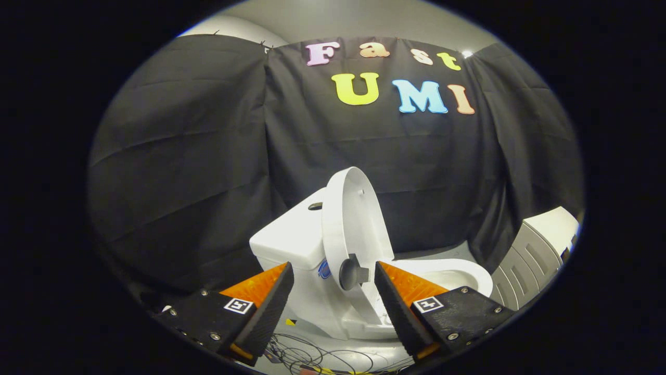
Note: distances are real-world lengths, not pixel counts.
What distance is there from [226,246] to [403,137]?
1231 millimetres

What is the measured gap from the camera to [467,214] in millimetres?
995

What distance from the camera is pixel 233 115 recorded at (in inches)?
29.90

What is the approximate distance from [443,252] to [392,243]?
0.434 m

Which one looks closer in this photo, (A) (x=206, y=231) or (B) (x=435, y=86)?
(A) (x=206, y=231)

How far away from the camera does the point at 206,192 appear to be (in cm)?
65.8

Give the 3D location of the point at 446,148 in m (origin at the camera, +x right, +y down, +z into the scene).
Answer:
(0.702, -0.340, 0.903)

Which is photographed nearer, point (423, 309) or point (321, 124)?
point (423, 309)

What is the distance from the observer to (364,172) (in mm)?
1014

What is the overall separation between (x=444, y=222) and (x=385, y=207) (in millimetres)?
470

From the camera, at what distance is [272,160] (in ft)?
3.311

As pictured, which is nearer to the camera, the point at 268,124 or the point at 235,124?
the point at 235,124

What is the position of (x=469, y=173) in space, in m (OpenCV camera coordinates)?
(0.905, -0.169, 0.915)

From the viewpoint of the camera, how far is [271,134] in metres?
0.965

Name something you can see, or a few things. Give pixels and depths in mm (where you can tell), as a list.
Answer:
- tank [290, 234]
- bowl [458, 273]: 377 mm
- toilet lid [349, 229]
- dark knob [349, 273]
- pale floor [359, 351]

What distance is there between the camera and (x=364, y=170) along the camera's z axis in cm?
101.3

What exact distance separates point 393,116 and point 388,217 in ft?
2.414

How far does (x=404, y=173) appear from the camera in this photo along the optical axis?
981mm
